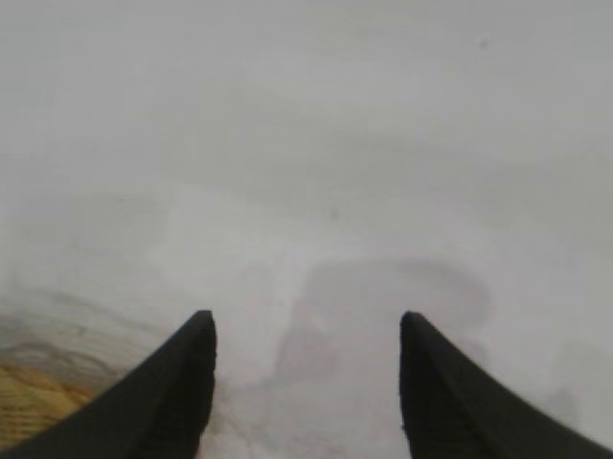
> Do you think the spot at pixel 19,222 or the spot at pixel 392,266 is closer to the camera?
spot at pixel 392,266
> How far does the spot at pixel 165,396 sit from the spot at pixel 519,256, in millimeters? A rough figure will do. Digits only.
212
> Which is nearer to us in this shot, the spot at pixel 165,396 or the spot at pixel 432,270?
spot at pixel 165,396
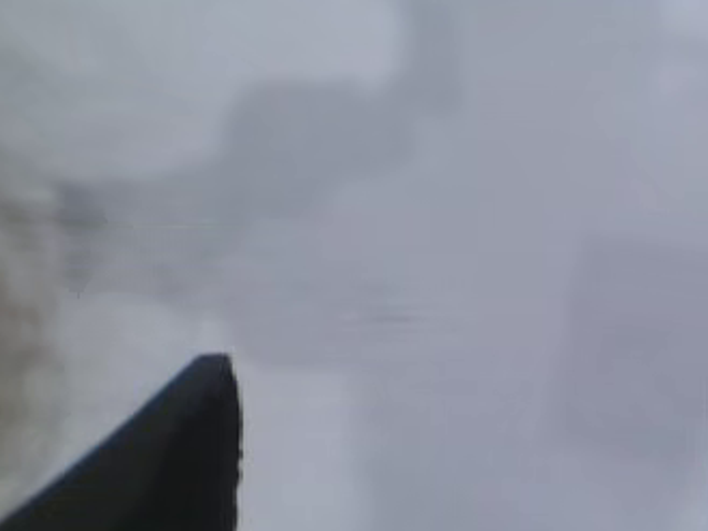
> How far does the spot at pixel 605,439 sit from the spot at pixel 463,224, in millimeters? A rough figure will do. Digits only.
56
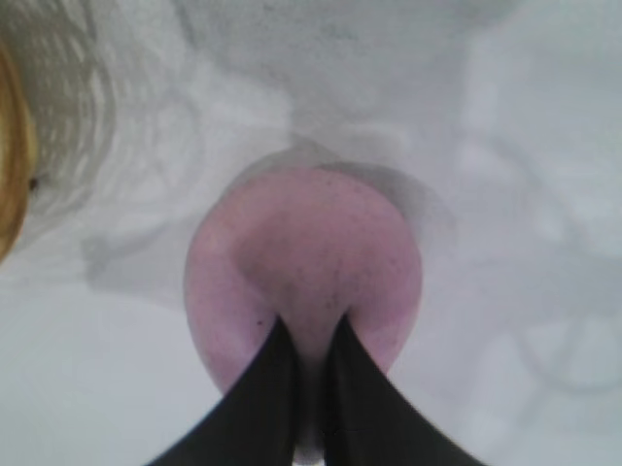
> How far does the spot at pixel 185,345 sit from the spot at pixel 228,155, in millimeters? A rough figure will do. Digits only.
73
